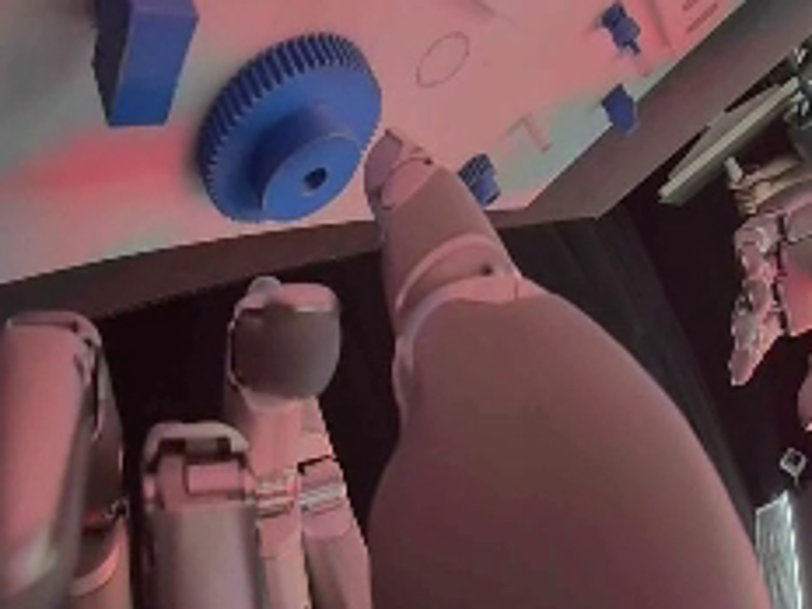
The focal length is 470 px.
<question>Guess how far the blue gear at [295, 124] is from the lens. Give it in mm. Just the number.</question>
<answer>124</answer>
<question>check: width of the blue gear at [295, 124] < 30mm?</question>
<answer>No.</answer>
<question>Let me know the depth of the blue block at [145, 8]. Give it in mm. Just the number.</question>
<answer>59</answer>
